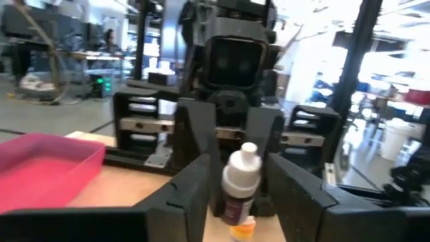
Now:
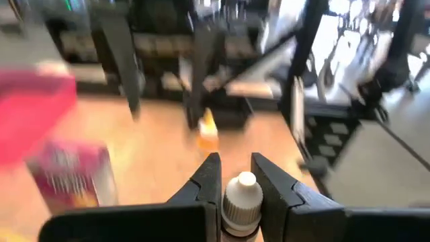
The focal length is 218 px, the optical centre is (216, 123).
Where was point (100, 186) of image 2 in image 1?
out of view
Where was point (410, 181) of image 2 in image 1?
out of view
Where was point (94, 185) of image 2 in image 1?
out of view
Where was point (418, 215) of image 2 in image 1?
on the gripper
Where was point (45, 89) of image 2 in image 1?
[73, 156]
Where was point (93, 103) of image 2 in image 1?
[116, 173]
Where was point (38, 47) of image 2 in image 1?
[66, 115]
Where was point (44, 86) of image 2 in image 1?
[74, 153]
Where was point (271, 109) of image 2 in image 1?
hidden
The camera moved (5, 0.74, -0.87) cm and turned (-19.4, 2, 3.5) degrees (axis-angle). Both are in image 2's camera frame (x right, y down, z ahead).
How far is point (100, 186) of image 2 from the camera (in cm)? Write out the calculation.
Match in image 1: out of view, so can't triangulate
Depth by eye ≈ 25.7 cm
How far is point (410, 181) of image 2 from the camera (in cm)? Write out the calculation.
Match in image 1: out of view, so can't triangulate
Depth by eye ≈ 167.6 cm
